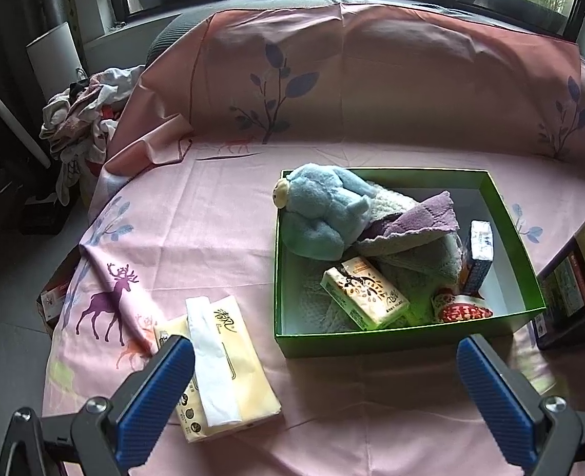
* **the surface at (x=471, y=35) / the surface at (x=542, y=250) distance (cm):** 40.8
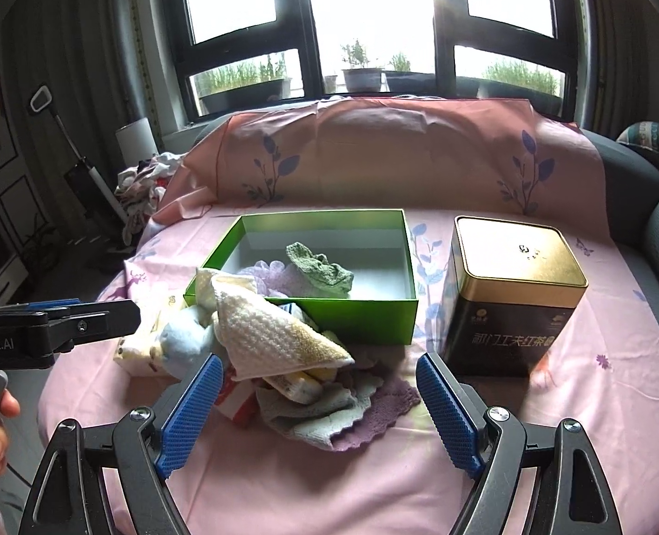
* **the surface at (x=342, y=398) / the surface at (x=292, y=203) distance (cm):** 47.4
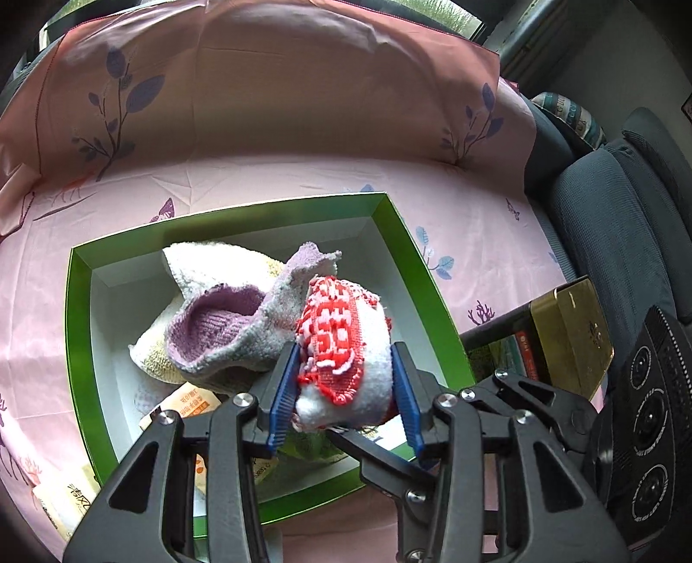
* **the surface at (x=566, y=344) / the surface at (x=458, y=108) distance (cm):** 42.0
